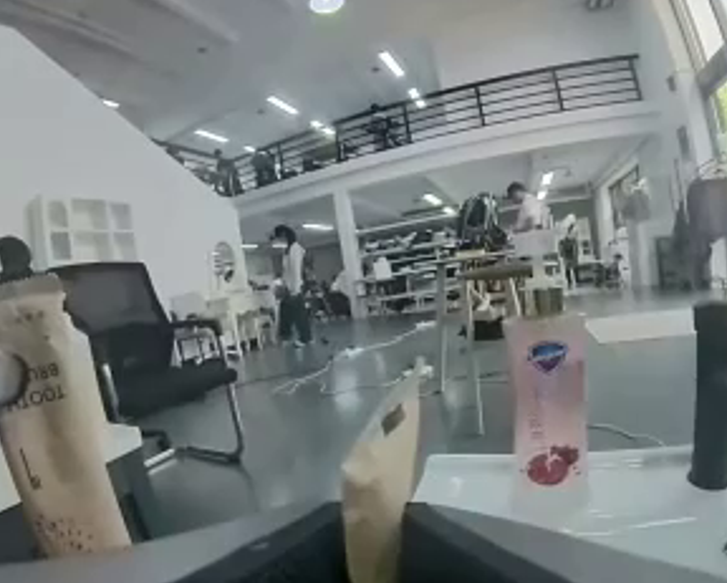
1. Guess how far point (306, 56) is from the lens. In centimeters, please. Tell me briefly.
Point (306, 56) has a depth from the camera of 579 centimeters.
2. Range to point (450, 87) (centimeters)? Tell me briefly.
In this image, the depth of point (450, 87) is roughly 520 centimeters.
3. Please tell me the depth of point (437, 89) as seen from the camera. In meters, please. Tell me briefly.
The z-distance from the camera to point (437, 89) is 5.24 meters.
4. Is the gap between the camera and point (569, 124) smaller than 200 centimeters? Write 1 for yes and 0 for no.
0
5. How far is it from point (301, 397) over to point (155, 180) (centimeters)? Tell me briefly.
As the crow flies, point (301, 397) to point (155, 180) is 323 centimeters.
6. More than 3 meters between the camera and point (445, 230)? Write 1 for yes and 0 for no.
1
